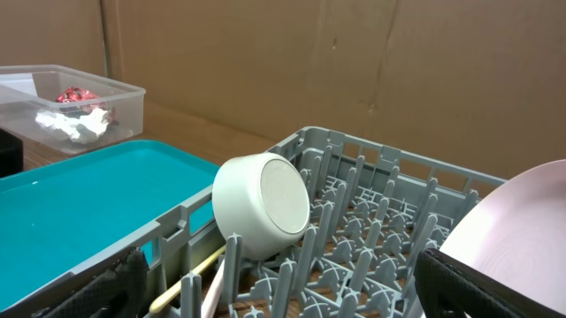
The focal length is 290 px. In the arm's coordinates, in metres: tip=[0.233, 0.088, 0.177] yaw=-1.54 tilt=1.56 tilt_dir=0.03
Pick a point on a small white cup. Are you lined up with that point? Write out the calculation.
Small white cup: pixel (260, 197)
Going straight down, the gripper lands: below the image
Gap right in the image: about -0.009 m
Gap up in the image: about 0.157 m
Image right, in the arm's axes = (cos(yaw), sin(yaw)) = (cos(-1.54), sin(-1.54)) = (0.031, -1.000)
Image up, in the arm's axes = (-sin(yaw), cos(yaw)) = (1.000, 0.031)
Move = gap right * image right + gap up * image up = -0.009 * (0.031, -1.000) + 0.157 * (1.000, 0.031) = (0.157, 0.014) m
New position = tip + move = (0.233, 0.088) + (0.157, 0.014) = (0.390, 0.102) m
Distance to move = sqrt(0.157^2 + 0.014^2) = 0.158 m
Lined up (within 0.02 m)? 0.158 >= 0.02, so no
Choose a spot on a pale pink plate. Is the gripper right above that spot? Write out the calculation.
Pale pink plate: pixel (506, 239)
Going straight down, the gripper lands: below the image
Gap right in the image: about 0.227 m
Gap up in the image: about 0.142 m
Image right, in the arm's axes = (cos(yaw), sin(yaw)) = (cos(-1.54), sin(-1.54)) = (0.031, -1.000)
Image up, in the arm's axes = (-sin(yaw), cos(yaw)) = (1.000, 0.031)
Move = gap right * image right + gap up * image up = 0.227 * (0.031, -1.000) + 0.142 * (1.000, 0.031) = (0.149, -0.223) m
New position = tip + move = (0.233, 0.088) + (0.149, -0.223) = (0.382, -0.135) m
Distance to move = sqrt(0.149^2 + (-0.223)^2) = 0.268 m
Lined up (within 0.02 m)? 0.268 >= 0.02, so no
